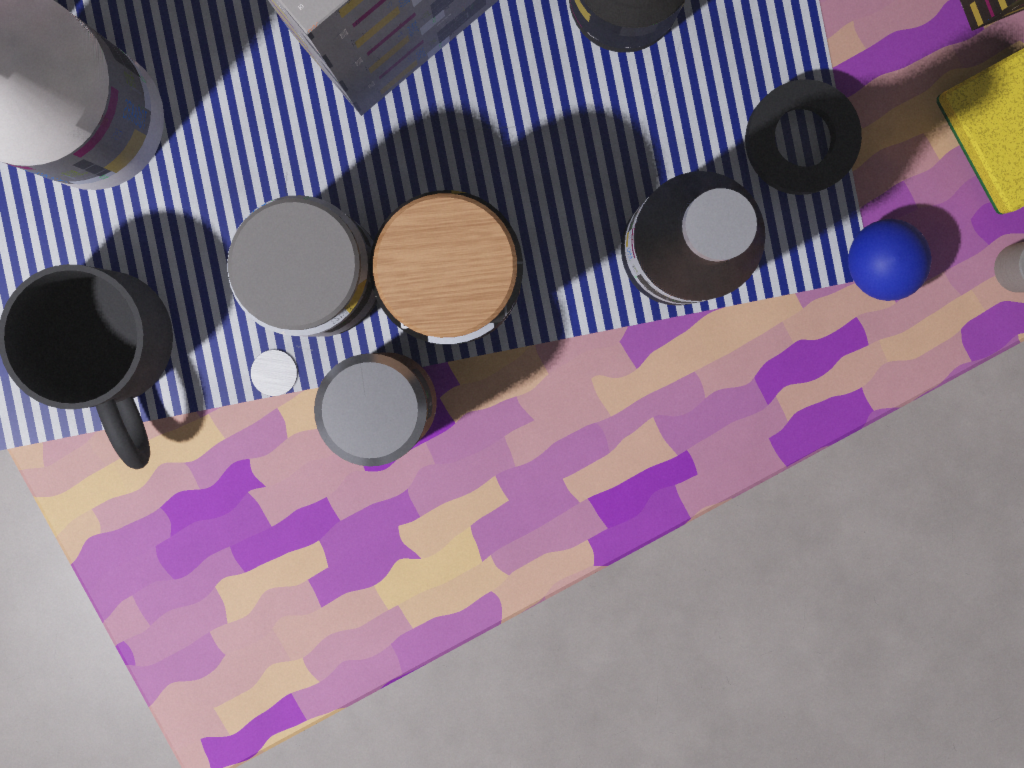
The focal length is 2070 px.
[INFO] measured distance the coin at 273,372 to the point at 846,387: 305 millimeters
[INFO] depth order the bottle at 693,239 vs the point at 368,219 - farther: The point at 368,219
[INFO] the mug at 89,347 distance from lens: 1096 millimeters
